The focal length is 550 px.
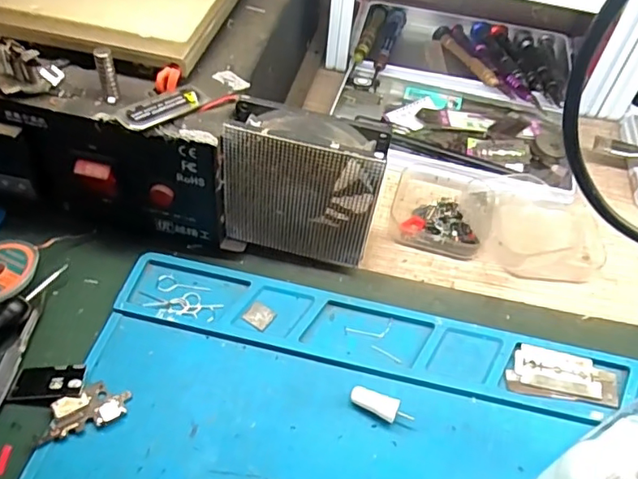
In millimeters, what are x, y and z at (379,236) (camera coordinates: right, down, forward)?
(38, -2, 345)

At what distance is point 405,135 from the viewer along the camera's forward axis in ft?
1.32

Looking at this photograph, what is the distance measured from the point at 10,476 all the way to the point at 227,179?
0.541 ft

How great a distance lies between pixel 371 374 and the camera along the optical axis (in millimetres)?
281

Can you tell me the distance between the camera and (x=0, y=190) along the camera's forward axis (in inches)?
11.91

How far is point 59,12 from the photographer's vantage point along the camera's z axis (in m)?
0.28

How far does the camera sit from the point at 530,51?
467 millimetres

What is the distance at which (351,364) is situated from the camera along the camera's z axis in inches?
11.11

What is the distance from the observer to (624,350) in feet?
0.97

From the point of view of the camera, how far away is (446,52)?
0.47 meters

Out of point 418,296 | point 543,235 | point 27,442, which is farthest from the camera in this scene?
point 543,235

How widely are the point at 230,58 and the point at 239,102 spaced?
0.04m

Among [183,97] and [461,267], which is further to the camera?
[461,267]

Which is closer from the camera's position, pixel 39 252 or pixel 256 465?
pixel 256 465

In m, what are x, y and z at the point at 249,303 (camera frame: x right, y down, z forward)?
(-0.038, 0.034, 0.297)

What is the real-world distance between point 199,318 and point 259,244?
5.6 cm

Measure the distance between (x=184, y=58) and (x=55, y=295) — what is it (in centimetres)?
14.3

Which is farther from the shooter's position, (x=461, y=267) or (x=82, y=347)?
(x=461, y=267)

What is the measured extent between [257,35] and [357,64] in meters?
0.13

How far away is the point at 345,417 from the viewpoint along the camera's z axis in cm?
26.3

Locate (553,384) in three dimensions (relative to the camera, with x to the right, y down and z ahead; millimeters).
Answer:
(119, 74, 280)

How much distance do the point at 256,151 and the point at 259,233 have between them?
0.198ft

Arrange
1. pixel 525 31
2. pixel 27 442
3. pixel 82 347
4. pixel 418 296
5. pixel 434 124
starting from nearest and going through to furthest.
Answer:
pixel 27 442 < pixel 82 347 < pixel 418 296 < pixel 434 124 < pixel 525 31
